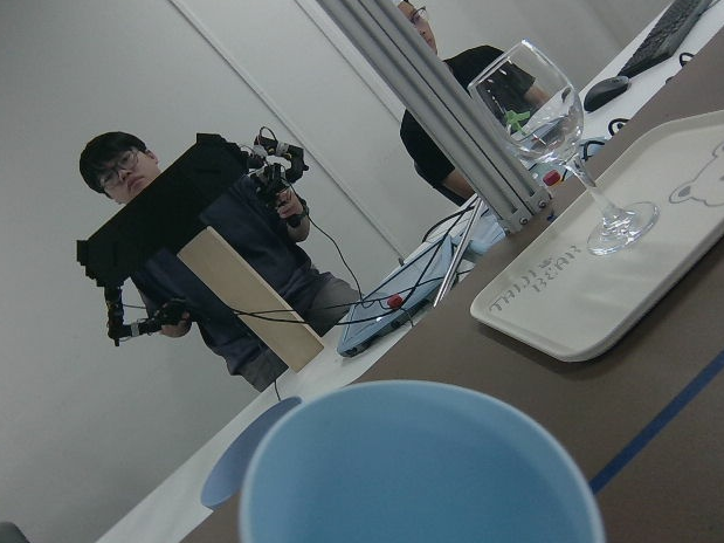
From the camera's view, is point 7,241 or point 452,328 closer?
point 452,328

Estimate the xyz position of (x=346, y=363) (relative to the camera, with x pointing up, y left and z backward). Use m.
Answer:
(-0.183, 0.030, -1.084)

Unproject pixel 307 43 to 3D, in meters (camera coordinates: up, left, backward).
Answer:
(1.034, 0.250, -2.476)

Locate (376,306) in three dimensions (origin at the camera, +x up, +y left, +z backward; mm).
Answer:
(-73, -30, -1143)

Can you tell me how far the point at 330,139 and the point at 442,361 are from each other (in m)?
2.108

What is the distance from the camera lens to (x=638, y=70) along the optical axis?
1.207 metres

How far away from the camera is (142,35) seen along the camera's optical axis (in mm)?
2321

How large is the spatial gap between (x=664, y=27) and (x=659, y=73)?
0.781ft

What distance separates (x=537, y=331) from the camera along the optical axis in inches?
18.89

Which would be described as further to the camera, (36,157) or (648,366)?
(36,157)

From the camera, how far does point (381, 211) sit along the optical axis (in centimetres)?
262.4

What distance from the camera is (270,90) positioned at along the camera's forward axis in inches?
96.89

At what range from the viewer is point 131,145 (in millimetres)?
1636

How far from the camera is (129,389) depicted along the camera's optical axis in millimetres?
2455

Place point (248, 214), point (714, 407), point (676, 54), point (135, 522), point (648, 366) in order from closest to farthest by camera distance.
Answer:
point (714, 407)
point (648, 366)
point (676, 54)
point (135, 522)
point (248, 214)

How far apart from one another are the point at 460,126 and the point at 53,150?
86.46 inches

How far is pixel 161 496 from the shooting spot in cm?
126.8

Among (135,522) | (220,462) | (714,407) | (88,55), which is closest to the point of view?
(714,407)

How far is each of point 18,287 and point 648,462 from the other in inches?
102.01

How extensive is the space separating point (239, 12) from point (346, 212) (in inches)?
39.27

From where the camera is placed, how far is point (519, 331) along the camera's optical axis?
500mm

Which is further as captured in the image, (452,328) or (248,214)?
(248,214)

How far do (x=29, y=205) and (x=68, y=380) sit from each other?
0.777 metres
